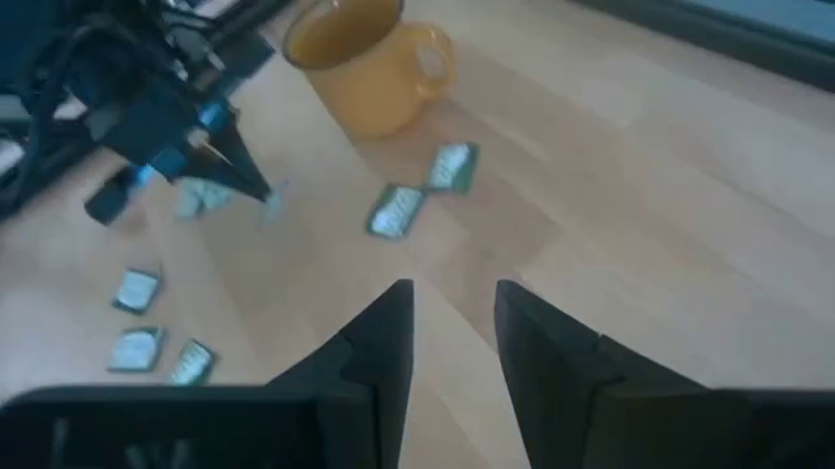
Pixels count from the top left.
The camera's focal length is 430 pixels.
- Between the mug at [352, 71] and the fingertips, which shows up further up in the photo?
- In the photo, the mug at [352, 71] appears further up.
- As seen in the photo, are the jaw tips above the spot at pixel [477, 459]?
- Yes.
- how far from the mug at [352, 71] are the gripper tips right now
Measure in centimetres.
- roughly 28.1 centimetres
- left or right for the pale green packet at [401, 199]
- The answer is left.
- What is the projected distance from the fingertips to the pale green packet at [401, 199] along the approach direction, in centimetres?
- 24.8 centimetres along the approach axis.
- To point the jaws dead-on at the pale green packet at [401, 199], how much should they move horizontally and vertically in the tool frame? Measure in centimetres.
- You'd move 2.4 centimetres to the left and 4.3 centimetres down.
